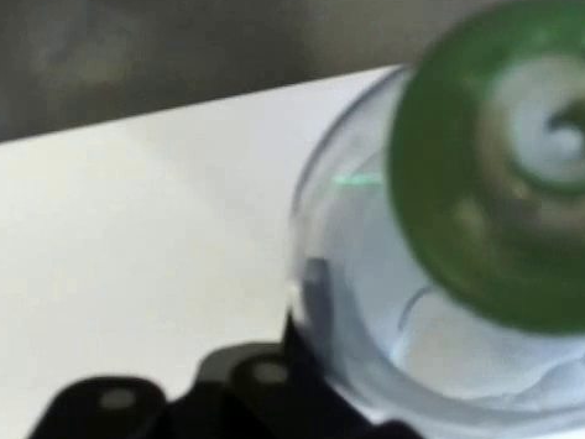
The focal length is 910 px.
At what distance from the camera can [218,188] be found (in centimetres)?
31.7

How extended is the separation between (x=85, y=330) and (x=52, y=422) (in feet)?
0.711

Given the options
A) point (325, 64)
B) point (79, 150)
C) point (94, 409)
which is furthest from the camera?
point (325, 64)

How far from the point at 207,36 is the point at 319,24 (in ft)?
0.194

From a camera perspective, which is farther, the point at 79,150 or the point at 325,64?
the point at 325,64

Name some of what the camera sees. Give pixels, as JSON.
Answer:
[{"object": "bottle", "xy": [487, 362]}, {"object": "green flip cap", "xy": [549, 283]}]

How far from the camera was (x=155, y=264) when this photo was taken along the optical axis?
1.048 feet

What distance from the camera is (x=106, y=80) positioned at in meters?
0.483

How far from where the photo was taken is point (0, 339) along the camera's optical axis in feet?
1.062

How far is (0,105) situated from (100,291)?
8.02 inches

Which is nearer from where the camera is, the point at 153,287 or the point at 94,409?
the point at 94,409

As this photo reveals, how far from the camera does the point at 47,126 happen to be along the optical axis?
486 mm

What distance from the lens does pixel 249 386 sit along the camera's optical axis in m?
0.117

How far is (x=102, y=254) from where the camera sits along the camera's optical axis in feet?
1.050

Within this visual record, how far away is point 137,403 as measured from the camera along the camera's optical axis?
4.48 inches

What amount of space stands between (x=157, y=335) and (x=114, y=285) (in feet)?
0.076

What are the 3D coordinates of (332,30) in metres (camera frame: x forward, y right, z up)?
(0.477, 0.021, 0.100)

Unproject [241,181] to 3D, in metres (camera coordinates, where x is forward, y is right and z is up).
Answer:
(0.316, -0.017, 0.013)
